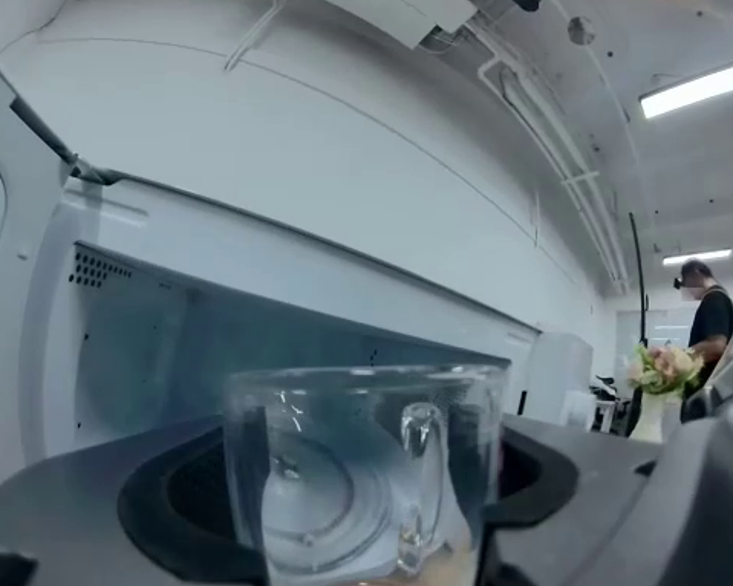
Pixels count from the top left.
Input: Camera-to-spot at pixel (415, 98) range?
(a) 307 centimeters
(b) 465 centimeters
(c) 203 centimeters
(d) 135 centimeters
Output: (d)
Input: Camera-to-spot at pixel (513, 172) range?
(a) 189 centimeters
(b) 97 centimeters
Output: (a)
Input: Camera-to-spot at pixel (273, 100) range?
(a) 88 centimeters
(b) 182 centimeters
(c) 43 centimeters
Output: (a)
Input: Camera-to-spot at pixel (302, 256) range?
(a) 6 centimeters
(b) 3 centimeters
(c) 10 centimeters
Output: (c)
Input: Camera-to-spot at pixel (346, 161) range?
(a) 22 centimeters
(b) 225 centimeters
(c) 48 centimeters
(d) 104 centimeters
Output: (d)
